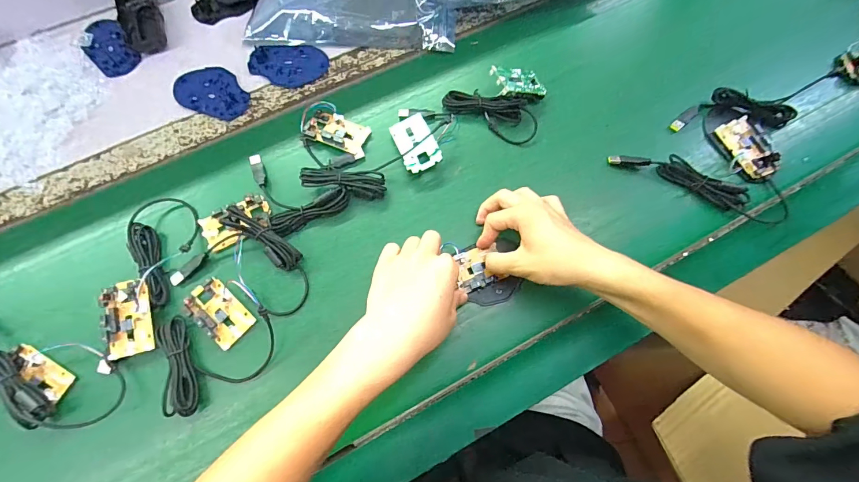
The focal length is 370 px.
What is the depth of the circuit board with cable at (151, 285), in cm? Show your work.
Edge pixels: (173, 198), (111, 365)
Actual span ≈ 19.8 cm
Span in pixels = √((173 − 111)² + (365 − 198)²) = 178 px
Distance = focal length × actual span / span in pixels = 370 × 19.8 / 178 = 41.2 cm
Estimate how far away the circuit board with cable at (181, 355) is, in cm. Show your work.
Edge pixels: (196, 286), (196, 411)
Actual span ≈ 13.2 cm
Span in pixels = 411 − 286 = 125 px
Distance = focal length × actual span / span in pixels = 370 × 13.2 / 125 = 39.1 cm
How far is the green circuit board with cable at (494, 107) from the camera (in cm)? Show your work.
Edge pixels: (447, 92), (535, 136)
Actual span ≈ 12.7 cm
Span in pixels = √((535 − 447)² + (136 − 92)²) = 98 px
Distance = focal length × actual span / span in pixels = 370 × 12.7 / 98 = 47.9 cm
